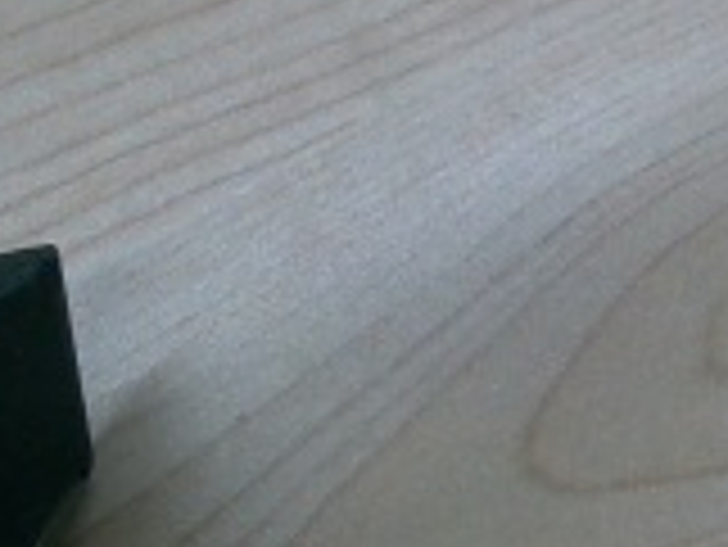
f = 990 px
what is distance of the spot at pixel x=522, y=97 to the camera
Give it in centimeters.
roughly 11.2 centimeters
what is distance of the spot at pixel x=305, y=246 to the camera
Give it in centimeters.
roughly 10.7 centimeters
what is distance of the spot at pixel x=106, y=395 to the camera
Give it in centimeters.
roughly 10.2 centimeters
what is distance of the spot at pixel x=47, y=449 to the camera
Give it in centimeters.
roughly 8.3 centimeters
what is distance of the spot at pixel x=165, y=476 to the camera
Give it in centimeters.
roughly 9.8 centimeters
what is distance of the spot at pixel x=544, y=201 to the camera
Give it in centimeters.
roughly 10.7 centimeters
